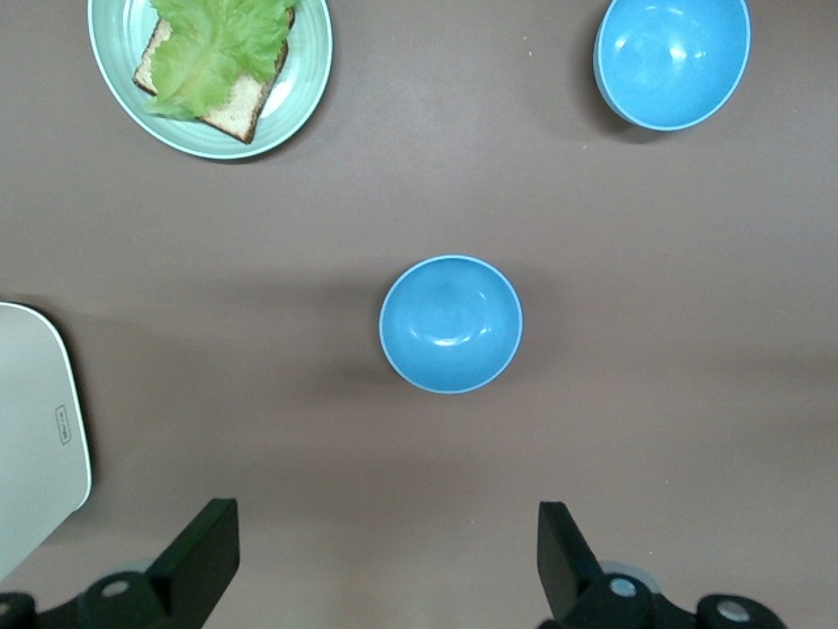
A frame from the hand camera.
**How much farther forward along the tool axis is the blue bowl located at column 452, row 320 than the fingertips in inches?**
14

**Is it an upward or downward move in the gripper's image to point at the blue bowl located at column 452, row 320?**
up

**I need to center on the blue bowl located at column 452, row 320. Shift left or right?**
right

